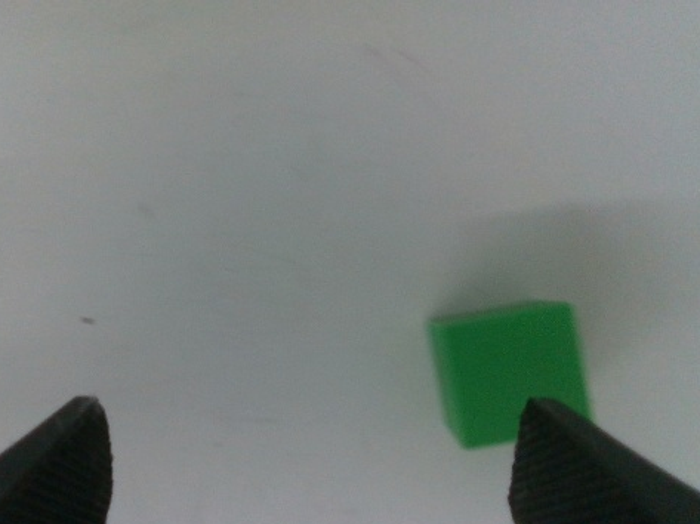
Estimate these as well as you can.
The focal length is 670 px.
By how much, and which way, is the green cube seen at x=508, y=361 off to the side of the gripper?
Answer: Approximately 8.4 centimetres right.
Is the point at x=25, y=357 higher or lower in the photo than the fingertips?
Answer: The point at x=25, y=357 is higher in the photo.
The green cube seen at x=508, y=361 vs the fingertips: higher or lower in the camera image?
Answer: In the camera image, the green cube seen at x=508, y=361 appears higher than the fingertips.
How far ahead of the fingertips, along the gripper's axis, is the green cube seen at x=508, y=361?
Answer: Approx. 13.2 centimetres.
